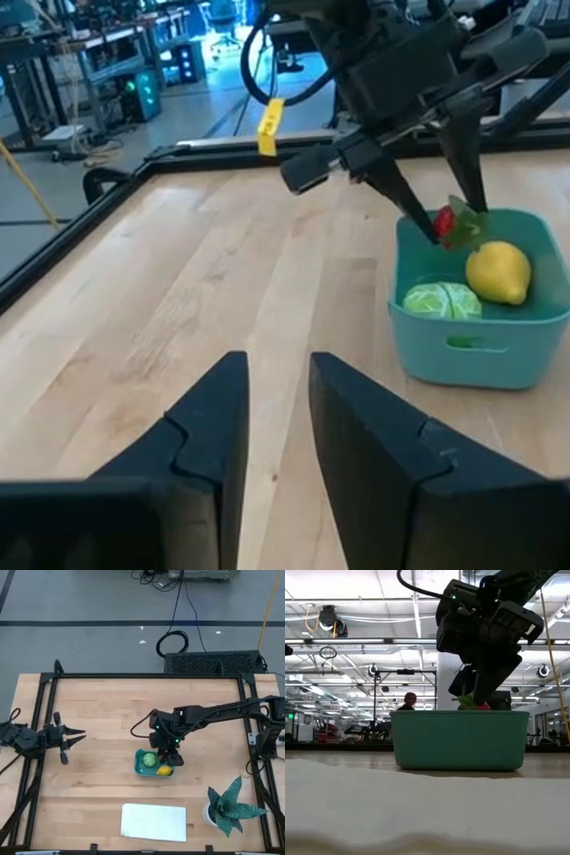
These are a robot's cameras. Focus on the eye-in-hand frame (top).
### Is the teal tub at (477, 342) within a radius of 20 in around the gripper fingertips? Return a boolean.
true

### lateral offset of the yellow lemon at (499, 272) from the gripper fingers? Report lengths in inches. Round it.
It's 7 in to the right.

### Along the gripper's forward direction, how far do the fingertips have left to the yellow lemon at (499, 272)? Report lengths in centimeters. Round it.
Looks like 26 cm.

